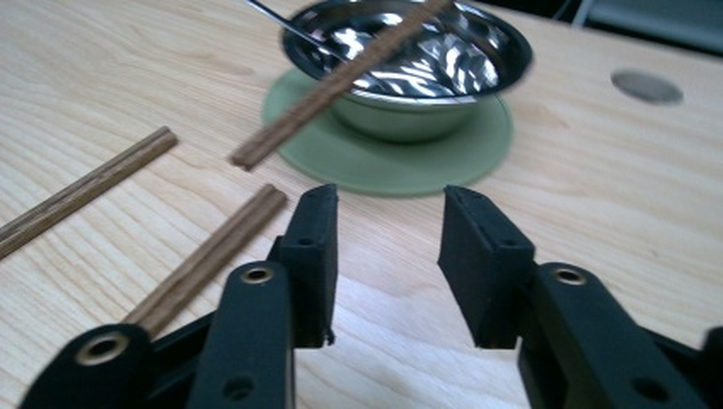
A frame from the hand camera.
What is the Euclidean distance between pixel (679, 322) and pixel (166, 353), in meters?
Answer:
0.189 m
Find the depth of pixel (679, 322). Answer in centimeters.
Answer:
15.2 cm
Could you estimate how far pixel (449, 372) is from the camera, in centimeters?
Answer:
13.5 cm
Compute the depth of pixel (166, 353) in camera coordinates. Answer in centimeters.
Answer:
6.3 cm
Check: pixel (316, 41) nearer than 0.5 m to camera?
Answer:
yes
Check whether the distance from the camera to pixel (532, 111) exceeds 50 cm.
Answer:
no
